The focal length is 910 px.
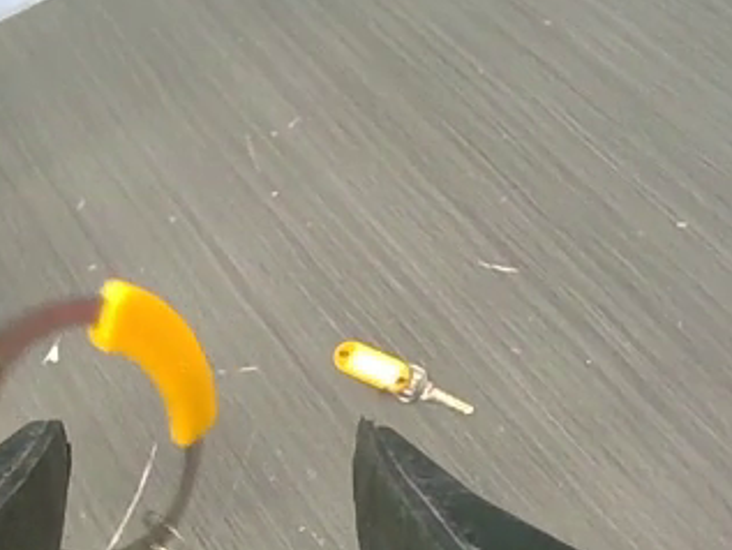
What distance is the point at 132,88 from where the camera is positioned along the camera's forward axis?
2.274ft

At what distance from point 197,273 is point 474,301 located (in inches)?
7.09

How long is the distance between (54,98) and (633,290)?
442mm

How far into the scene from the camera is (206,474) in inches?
20.46

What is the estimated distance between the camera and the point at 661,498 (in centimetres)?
52.2

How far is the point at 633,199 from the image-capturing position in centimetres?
63.7

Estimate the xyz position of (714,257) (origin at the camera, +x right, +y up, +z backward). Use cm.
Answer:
(21.6, 0.9, -61.3)

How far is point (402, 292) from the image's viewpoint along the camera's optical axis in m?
0.593

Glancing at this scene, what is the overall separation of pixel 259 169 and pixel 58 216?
14.7cm

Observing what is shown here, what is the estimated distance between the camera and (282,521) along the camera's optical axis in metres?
0.506

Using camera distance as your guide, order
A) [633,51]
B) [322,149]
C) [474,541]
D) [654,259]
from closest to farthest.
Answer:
[474,541], [654,259], [322,149], [633,51]

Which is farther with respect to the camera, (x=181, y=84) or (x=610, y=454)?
(x=181, y=84)

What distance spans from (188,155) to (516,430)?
30.1 cm

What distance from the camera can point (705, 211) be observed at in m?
0.633

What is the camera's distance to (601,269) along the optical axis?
606mm

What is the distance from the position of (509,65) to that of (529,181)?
0.362 ft

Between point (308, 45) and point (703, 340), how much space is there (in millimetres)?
358

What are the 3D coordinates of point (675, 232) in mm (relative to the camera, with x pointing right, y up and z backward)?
(195, 26, -623)

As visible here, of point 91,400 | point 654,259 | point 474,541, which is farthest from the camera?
point 654,259

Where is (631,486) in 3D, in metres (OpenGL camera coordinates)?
(0.145, -0.118, -0.525)

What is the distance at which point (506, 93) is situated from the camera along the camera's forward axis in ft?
2.264

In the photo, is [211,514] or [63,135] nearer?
[211,514]

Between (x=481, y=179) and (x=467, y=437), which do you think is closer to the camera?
(x=467, y=437)
